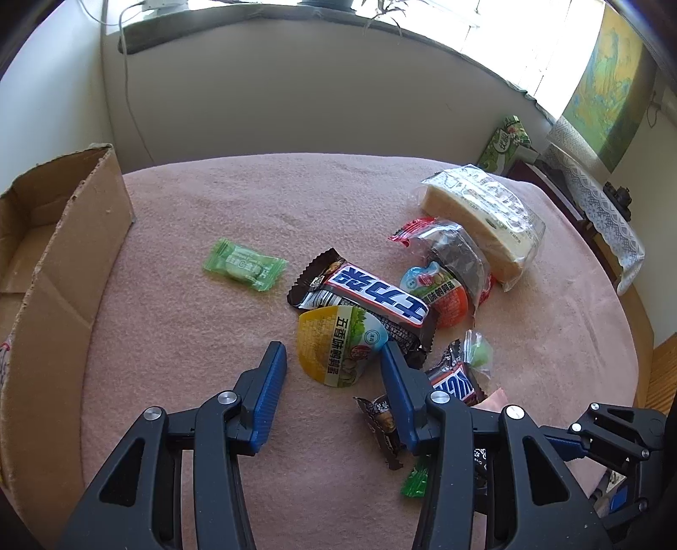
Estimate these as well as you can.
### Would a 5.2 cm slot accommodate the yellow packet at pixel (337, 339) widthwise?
Yes

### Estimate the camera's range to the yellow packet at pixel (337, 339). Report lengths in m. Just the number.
0.116

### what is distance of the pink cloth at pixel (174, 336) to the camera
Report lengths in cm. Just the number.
11.6

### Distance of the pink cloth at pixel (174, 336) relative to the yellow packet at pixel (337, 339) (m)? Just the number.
0.085

